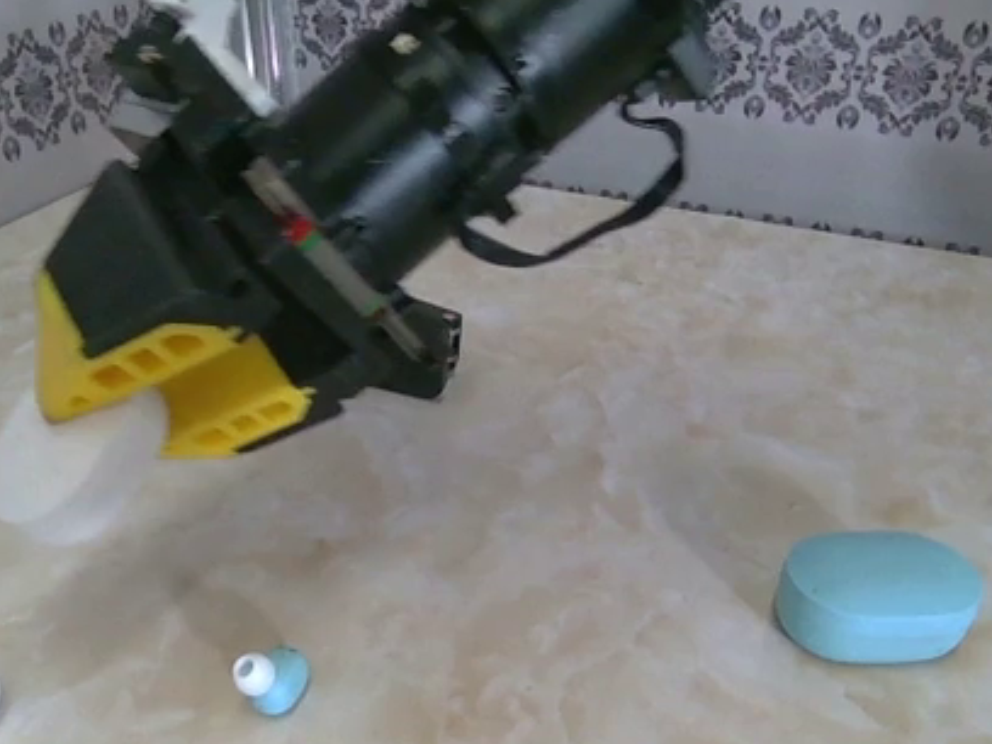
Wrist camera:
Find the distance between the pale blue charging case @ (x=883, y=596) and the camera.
The depth is 11 inches.
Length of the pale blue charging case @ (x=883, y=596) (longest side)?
About 2 inches.
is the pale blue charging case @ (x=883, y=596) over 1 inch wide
yes
